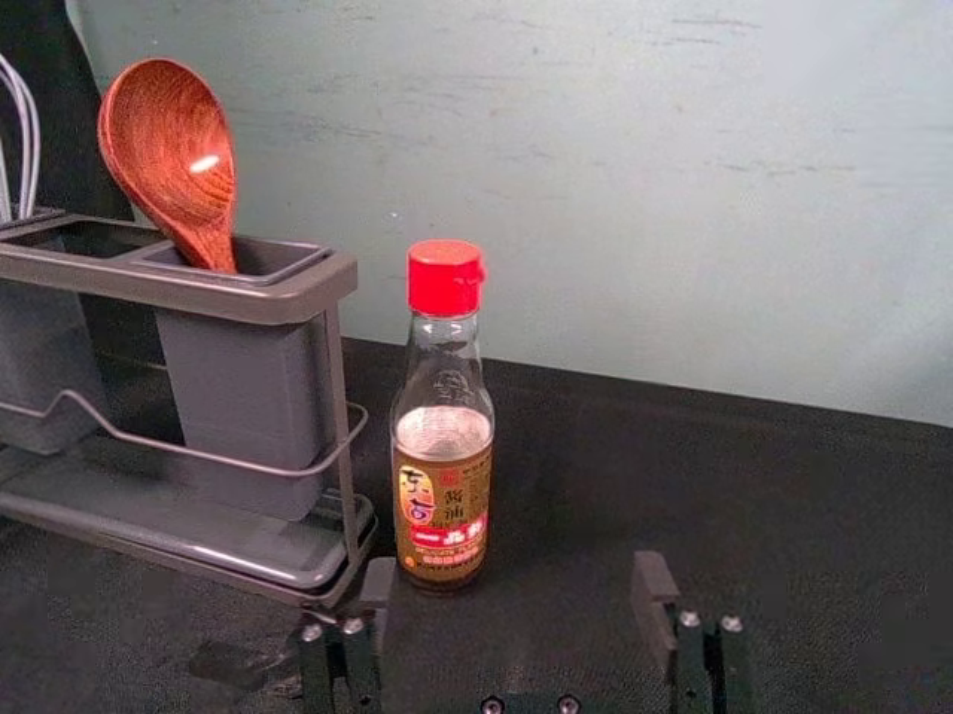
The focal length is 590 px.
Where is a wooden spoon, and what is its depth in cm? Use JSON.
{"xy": [164, 127], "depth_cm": 24.1}
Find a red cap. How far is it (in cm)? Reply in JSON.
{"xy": [444, 268], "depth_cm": 22.6}
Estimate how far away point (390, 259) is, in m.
0.830
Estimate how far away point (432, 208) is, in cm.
78.4
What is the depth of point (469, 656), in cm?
26.8
